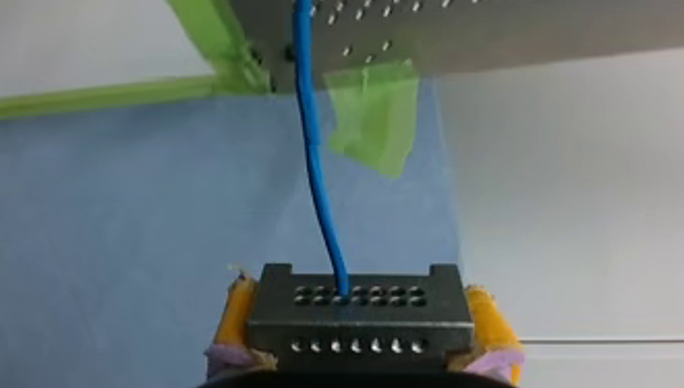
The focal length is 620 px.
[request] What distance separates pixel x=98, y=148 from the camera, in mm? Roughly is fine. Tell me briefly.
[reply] About 653 mm from the camera.
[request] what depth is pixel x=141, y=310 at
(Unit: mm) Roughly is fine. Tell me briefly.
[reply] Looks like 750 mm.
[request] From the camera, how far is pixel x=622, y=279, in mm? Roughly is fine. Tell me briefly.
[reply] Maybe 754 mm.
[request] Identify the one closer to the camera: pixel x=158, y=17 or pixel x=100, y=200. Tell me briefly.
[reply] Going with pixel x=158, y=17.
